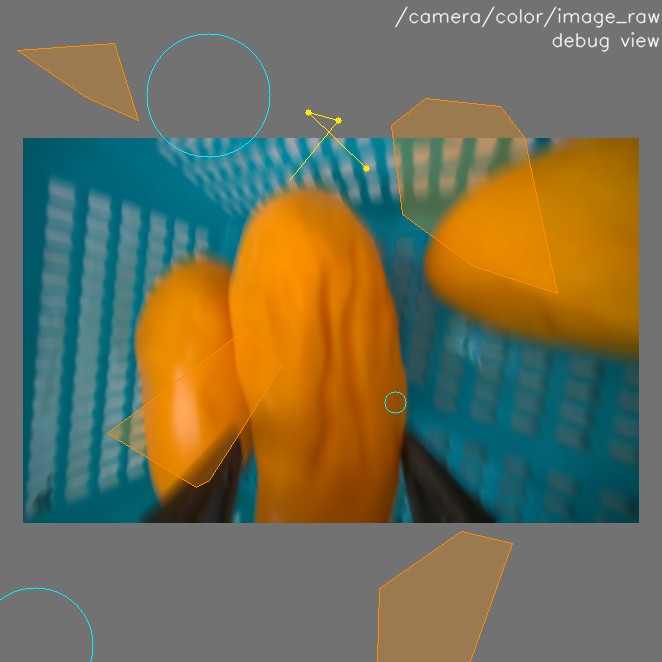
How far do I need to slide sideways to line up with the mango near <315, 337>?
0.3 centimetres left
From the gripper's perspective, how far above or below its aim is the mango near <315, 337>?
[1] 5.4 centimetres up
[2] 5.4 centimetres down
1
